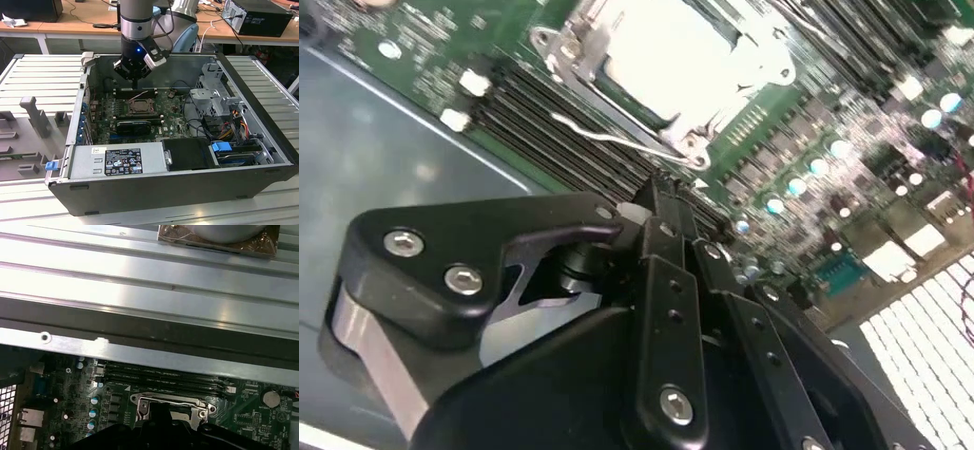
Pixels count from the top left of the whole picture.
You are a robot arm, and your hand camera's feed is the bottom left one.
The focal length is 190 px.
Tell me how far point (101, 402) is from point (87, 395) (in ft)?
0.061

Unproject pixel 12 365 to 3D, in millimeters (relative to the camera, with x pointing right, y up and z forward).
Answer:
(-106, -20, 142)

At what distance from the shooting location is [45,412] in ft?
0.636

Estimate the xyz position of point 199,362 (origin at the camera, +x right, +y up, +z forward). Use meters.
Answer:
(0.020, -0.009, 0.074)

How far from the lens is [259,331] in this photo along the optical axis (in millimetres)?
246

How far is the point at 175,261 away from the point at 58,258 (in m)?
0.159

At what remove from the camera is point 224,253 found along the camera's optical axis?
0.251 m

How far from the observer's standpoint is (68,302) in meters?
0.248

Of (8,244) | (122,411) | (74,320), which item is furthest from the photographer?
(8,244)

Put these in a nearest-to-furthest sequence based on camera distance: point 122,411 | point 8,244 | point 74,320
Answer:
point 74,320, point 122,411, point 8,244

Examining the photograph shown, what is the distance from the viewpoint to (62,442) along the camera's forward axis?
0.215m

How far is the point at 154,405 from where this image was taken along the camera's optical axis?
148 millimetres

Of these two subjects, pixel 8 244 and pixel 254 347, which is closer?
pixel 254 347

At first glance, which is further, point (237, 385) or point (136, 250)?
point (136, 250)

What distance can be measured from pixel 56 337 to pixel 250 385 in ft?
0.738

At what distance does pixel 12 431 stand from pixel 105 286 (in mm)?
194

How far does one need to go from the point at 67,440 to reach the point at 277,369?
231 millimetres

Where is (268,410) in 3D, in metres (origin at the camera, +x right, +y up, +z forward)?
(0.144, -0.085, 0.220)

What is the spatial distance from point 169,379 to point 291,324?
7.24 inches

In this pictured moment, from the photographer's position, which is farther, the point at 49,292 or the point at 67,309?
the point at 49,292

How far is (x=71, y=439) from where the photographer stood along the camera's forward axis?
0.217 metres

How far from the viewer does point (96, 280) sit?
9.92 inches

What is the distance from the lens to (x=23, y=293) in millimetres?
246
